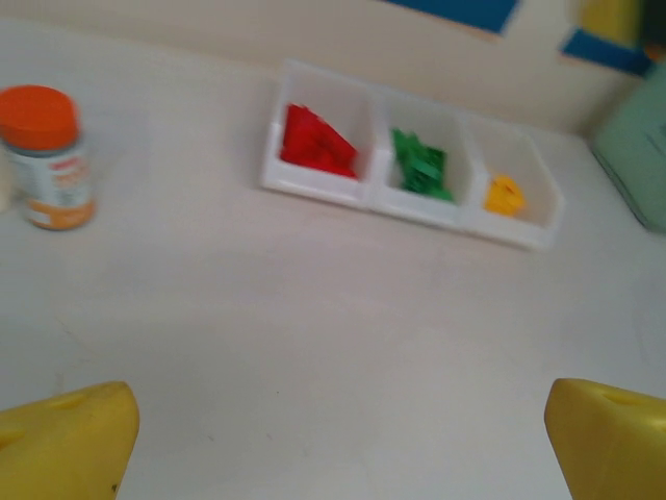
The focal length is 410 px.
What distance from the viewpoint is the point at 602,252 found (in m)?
0.584

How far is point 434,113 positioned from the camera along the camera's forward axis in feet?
1.819

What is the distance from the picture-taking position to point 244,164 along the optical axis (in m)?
0.468

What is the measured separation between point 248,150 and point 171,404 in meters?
0.300

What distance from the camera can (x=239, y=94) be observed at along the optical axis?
1.799ft

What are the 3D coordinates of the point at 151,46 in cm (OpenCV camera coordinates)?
(-25.0, -27.8, 55.6)

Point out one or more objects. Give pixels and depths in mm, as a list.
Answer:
- tray (415, 208): 460 mm

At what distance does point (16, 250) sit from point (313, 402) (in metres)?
0.269

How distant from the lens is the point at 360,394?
34.0cm

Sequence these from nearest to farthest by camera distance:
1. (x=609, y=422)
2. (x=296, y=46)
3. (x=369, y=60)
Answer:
1. (x=609, y=422)
2. (x=296, y=46)
3. (x=369, y=60)

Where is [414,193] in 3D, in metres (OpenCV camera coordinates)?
(0.097, -0.067, 0.491)

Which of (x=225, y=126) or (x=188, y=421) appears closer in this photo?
(x=188, y=421)

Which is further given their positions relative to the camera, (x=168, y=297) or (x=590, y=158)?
(x=590, y=158)

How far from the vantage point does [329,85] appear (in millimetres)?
519

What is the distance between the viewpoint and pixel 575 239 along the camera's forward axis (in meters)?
0.584

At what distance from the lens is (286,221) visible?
0.434 metres

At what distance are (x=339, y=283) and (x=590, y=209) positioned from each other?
48.5 centimetres

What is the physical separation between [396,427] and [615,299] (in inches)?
14.83
